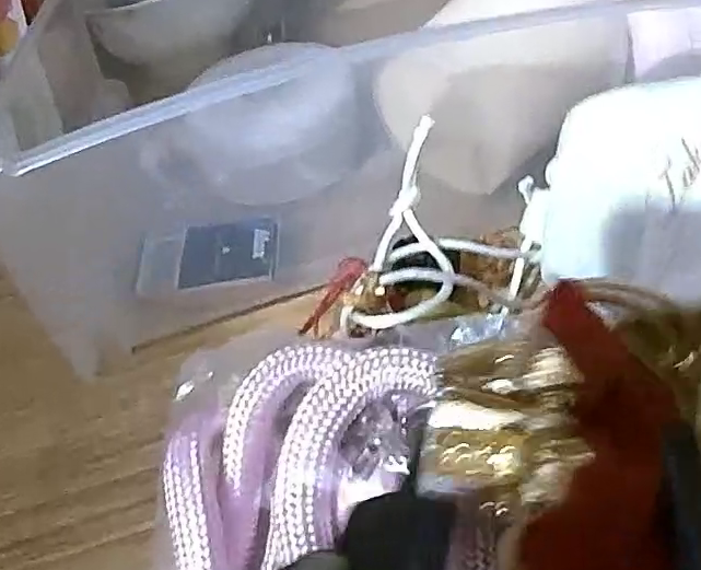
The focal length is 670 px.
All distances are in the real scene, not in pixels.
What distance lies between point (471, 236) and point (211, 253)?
8.0 cm

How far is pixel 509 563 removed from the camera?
9.0cm

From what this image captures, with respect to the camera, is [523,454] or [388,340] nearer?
[523,454]

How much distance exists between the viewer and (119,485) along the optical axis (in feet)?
0.557

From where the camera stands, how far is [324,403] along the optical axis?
146mm

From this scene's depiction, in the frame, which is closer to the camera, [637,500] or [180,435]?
[637,500]

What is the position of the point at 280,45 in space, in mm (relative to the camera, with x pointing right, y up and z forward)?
(-38, 113, 310)

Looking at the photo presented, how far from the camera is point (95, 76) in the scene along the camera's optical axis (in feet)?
0.921

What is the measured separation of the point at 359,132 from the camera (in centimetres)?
16.8

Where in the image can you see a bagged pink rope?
[296,528]

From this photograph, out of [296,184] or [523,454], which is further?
[296,184]

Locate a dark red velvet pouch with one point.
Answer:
(614, 528)

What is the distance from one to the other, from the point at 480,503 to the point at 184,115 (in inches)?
4.21

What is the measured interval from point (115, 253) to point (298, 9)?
17.5cm

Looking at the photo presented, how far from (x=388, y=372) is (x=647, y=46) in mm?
114

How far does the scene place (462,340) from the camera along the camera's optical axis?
5.89 inches

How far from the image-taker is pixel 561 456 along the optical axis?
9.0 centimetres

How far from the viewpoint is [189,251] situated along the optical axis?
0.181m

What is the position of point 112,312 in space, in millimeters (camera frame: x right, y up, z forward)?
(-70, -8, 187)

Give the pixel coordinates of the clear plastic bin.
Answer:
(45,222)
